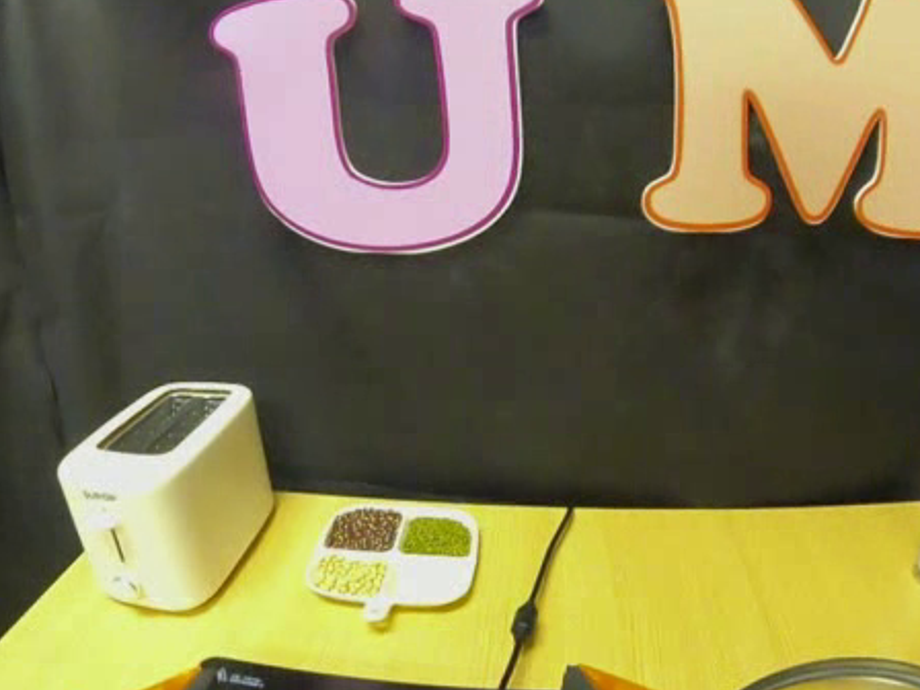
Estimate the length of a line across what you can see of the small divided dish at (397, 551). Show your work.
Physical size ≈ 15.7 cm
Opposite edges: (309, 563), (475, 563)
Size in the image = 475 − 309 = 166 px
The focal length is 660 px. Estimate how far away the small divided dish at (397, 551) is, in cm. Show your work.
Distance = focal length × physical size ÷ size in the image = 660 × 15.7 ÷ 166 = 62.4 cm
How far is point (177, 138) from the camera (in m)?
0.587
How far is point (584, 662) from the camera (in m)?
0.465
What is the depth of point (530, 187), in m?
0.528
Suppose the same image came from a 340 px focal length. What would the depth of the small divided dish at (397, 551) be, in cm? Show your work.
Distance = focal length × physical size ÷ size in the image = 340 × 15.7 ÷ 166 = 32.2 cm
